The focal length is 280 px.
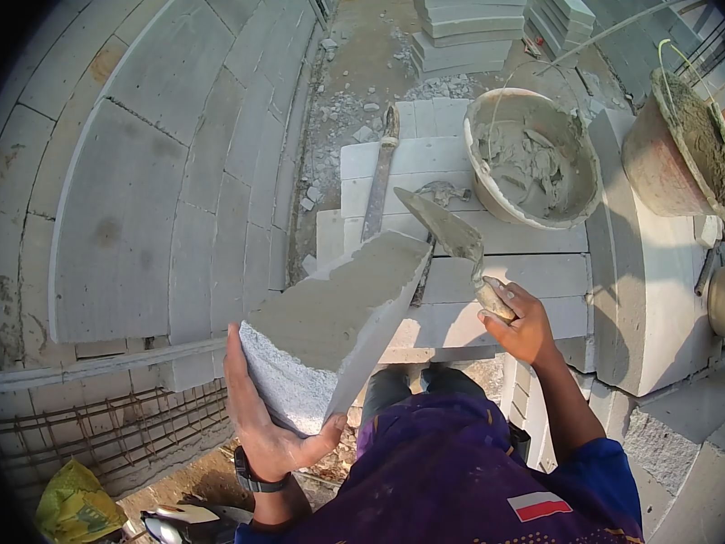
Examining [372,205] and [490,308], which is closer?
[490,308]

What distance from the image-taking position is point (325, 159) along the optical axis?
154.8 centimetres

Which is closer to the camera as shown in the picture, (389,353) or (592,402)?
(592,402)

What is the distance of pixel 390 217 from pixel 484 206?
21.3 cm

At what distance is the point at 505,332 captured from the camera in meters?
0.344

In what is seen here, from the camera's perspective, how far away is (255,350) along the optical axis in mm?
223

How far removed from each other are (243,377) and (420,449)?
283 millimetres

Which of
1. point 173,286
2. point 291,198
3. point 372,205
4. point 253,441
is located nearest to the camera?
point 253,441

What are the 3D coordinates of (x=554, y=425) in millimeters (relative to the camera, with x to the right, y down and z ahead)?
(293, 241, 308)

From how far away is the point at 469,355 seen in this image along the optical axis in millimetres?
739

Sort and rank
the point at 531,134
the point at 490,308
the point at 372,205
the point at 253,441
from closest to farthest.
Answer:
the point at 253,441
the point at 490,308
the point at 531,134
the point at 372,205

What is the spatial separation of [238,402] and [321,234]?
3.620 feet

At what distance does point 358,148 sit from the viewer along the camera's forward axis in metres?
0.668

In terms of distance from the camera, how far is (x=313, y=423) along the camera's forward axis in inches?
8.80

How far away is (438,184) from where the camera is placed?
1.912 feet

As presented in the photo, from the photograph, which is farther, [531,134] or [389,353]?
[389,353]

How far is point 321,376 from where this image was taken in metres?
0.206

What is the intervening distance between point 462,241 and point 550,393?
0.888 feet

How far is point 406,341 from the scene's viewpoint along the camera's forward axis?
1.952 ft

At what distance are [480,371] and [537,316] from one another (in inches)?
42.98

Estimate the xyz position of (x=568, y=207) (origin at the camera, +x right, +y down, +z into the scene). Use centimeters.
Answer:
(39.1, -12.9, 41.6)

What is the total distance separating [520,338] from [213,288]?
37.04 inches

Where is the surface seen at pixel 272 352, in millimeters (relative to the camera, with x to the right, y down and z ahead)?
(-74, 65, 213)
